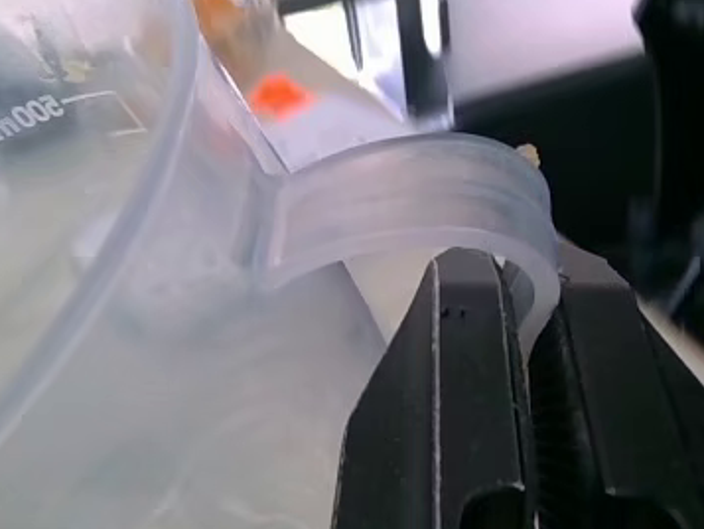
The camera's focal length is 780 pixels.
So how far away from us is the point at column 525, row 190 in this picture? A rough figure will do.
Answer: ~3in.
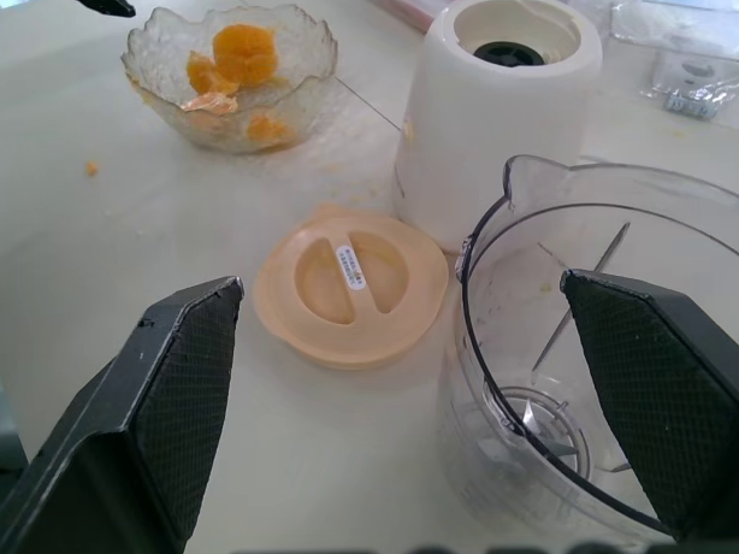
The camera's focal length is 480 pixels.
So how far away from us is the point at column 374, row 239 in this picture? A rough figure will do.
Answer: ~14in.
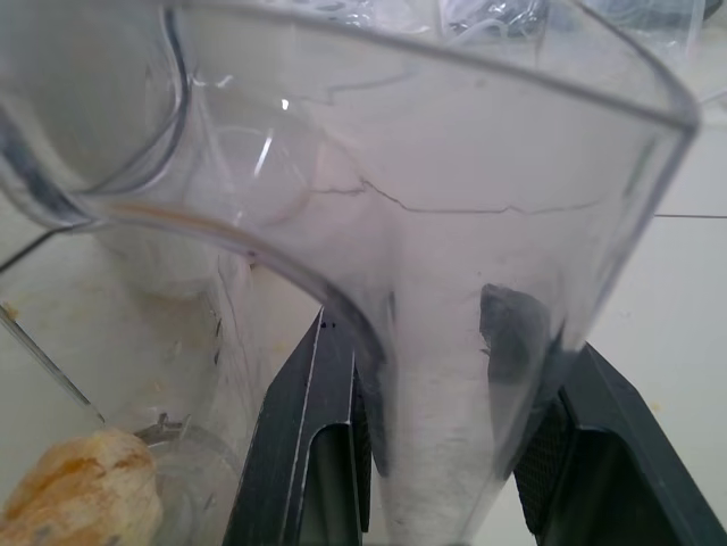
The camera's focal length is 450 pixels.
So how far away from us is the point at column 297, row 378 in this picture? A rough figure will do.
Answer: ~3in.
